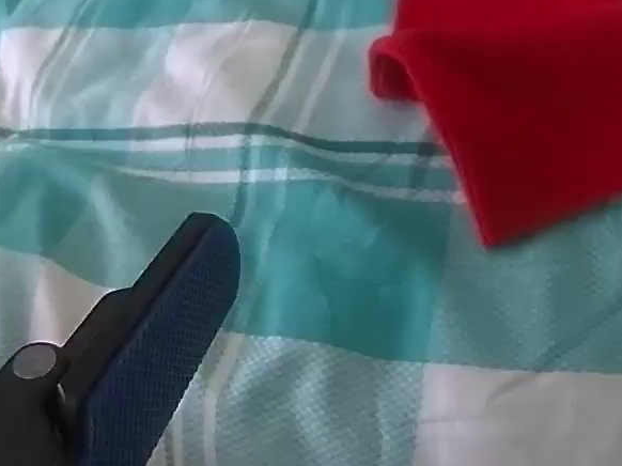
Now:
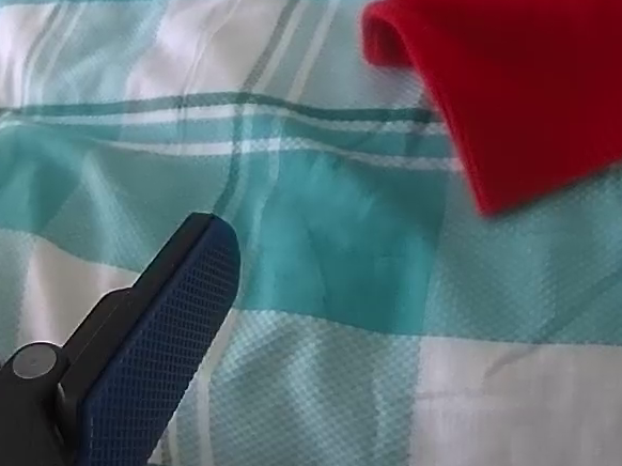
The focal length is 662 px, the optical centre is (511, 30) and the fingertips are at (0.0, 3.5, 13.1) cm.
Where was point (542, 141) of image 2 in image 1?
[544, 176]
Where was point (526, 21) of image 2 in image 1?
[528, 60]
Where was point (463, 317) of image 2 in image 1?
[465, 345]
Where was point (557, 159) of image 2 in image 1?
[560, 192]
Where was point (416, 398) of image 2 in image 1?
[419, 422]
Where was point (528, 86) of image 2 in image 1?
[530, 122]
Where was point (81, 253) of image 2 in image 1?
[89, 276]
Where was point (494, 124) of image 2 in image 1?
[497, 158]
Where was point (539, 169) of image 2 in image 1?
[541, 201]
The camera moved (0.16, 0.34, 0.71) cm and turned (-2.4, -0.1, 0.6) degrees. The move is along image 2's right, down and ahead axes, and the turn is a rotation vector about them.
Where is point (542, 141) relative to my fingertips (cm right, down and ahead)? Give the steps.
Same point in image 1: (544, 176)
Lens distortion: small
Corrected for the turn = (544, 176) rotated by (2.4, 0.1, -0.6) degrees = (546, 147)
Shift in y = 147 - 141 = 6 px, too small to triangulate
Estimated depth ~ 24.1 cm
Right of the camera = (x - centre x) * depth / focal length = (542 - 511) * 24.1 / 662 = 1.1 cm
Down from the camera = (y - centre y) * depth / focal length = (141 - 30) * 24.1 / 662 = 4.0 cm
Offset = (right, down, depth) - fingertips = (1.1, 4.0, 24.1) - (0.0, 3.5, 13.1) = (1.1, 0.5, 11.0) cm
If I closed now, would that point be between the fingertips? no
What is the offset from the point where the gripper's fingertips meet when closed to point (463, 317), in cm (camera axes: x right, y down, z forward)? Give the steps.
Same point in image 1: (465, 345)
Lens distortion: too large to triangulate
Estimated depth ~ 20.5 cm
Right of the camera ~ -1.6 cm
Down from the camera ~ 9.6 cm
Offset = (right, down, depth) - fingertips = (-1.6, 9.6, 20.5) - (0.0, 3.5, 13.1) = (-1.6, 6.1, 7.4) cm
If I closed now, would that point be between the fingertips? no
